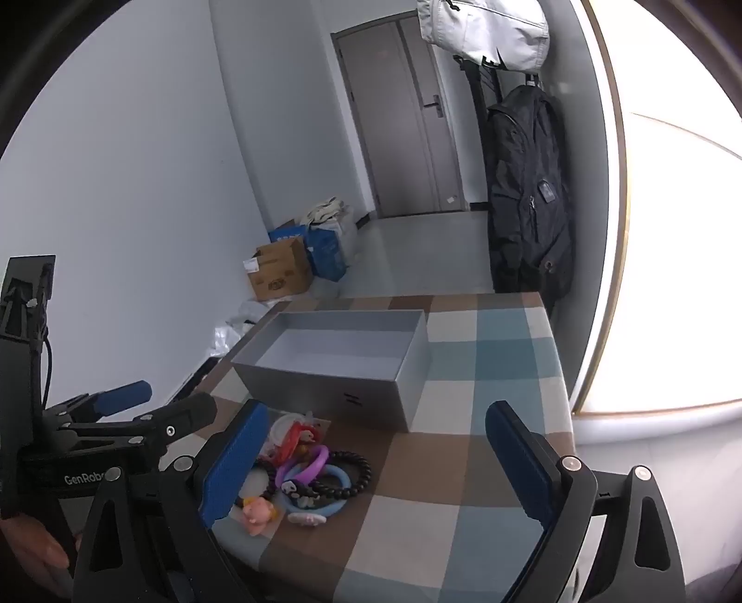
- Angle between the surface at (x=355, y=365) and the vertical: 88°
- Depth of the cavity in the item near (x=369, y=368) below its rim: 0.059 meters
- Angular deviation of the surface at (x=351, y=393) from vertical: 1°
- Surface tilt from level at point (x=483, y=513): 0°
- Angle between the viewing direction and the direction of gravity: 62°
